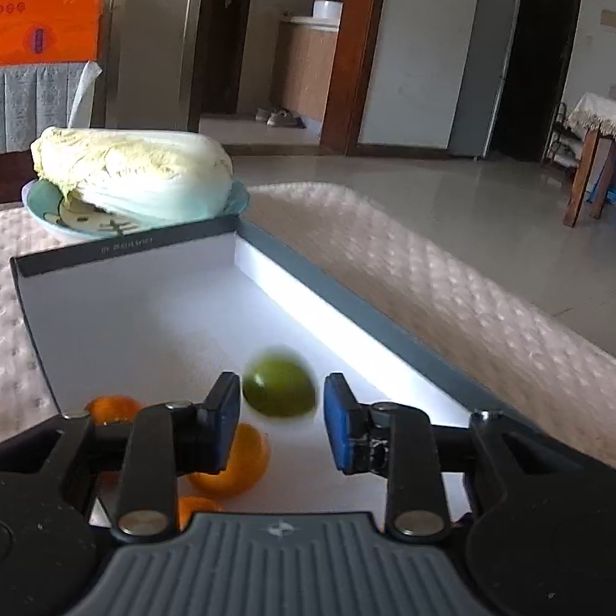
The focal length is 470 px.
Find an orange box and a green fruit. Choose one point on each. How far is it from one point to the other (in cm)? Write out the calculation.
Orange box: pixel (45, 2), depth ~ 121.6 cm
Green fruit: pixel (278, 386), depth ~ 14.7 cm
Offset in the image plane ~ 123.3 cm
Depth offset = 121.6 - 14.7 = 106.9 cm
Straight-line distance = sqrt(offset in the image plane**2 + depth offset**2) = sqrt(123.3**2 + 106.9**2) = 163.2 cm
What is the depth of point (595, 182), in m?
2.73
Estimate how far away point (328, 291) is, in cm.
29.2
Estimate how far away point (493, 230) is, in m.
2.08
